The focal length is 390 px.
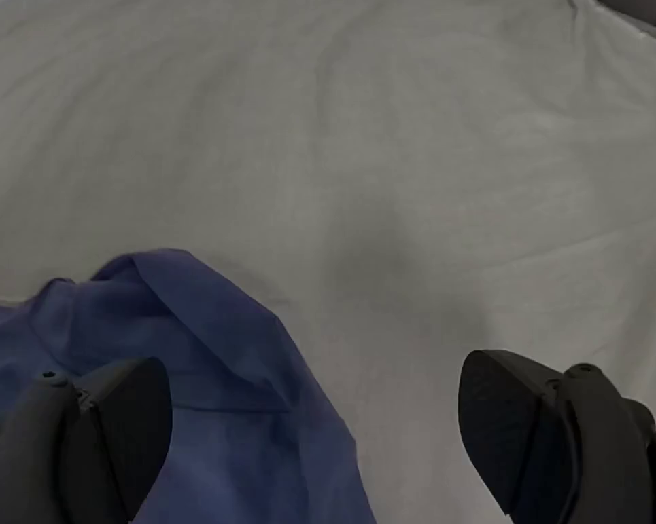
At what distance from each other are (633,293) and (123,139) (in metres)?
0.385

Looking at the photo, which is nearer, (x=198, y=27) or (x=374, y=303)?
(x=374, y=303)

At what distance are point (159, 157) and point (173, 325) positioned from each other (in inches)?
5.63

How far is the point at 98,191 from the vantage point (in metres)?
0.244

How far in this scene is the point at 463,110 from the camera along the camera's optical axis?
287 mm

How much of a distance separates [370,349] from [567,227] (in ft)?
0.503

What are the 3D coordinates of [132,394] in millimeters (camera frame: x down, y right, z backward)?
(38, -51, -93)

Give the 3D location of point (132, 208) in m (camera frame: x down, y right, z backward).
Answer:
(-0.032, -0.131, -0.236)

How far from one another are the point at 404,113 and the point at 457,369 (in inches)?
7.87

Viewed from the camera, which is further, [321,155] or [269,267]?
[321,155]

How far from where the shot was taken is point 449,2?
42.1 cm

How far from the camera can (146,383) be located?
0.102 m

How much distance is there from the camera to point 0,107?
0.983 ft

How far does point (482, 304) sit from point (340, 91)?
8.22 inches

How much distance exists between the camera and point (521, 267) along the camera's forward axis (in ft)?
0.699

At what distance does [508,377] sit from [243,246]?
167 millimetres

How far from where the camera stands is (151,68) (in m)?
0.328

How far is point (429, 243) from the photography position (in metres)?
0.224

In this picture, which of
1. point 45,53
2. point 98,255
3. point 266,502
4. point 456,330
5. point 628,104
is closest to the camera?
point 266,502

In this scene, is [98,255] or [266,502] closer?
[266,502]

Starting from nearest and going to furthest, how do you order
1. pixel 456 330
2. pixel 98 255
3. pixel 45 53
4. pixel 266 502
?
pixel 266 502, pixel 456 330, pixel 98 255, pixel 45 53

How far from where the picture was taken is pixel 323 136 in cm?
27.3

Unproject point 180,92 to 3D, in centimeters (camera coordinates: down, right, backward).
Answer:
(-14.7, -13.4, -30.4)
